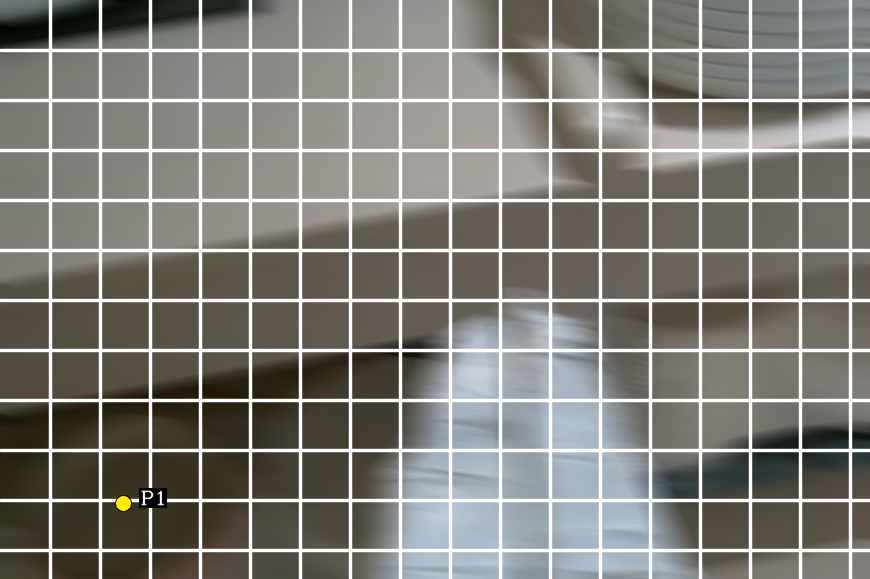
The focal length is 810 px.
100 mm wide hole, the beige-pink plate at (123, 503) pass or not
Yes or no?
No.
